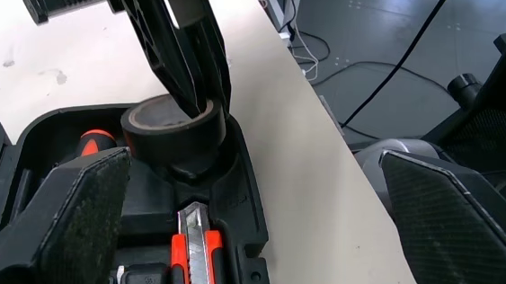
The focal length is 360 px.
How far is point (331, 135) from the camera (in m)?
0.29
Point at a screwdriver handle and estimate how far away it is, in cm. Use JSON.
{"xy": [97, 140], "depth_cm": 21.2}
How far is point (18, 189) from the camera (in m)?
0.20
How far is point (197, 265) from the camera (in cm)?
18.4
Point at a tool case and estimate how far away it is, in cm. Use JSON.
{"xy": [11, 173], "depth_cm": 20.1}
